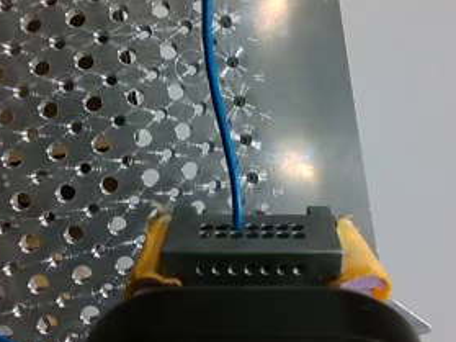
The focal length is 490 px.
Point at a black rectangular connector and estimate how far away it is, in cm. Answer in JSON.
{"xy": [286, 251], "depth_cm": 10.4}
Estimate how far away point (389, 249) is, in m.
0.284
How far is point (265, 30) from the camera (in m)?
0.250
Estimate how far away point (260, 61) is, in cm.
25.0
